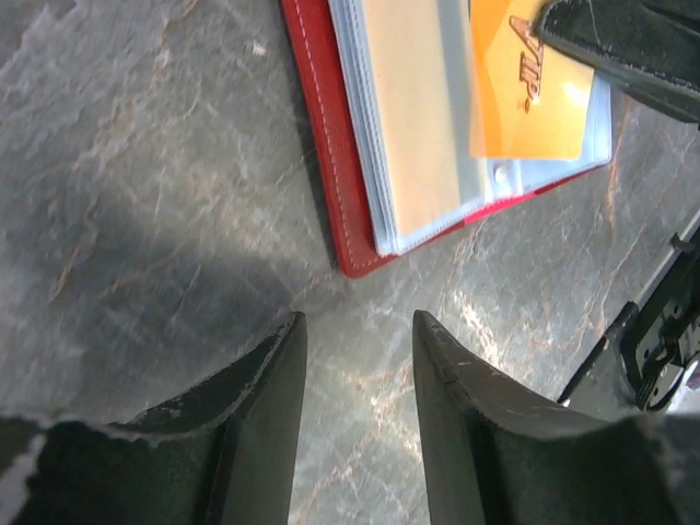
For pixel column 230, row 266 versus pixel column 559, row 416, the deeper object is pixel column 230, row 266.
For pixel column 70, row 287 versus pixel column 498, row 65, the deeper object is pixel column 498, row 65.
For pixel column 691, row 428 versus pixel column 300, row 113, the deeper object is pixel column 300, row 113.
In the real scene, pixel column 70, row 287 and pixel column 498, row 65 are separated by 153 mm, point to point.
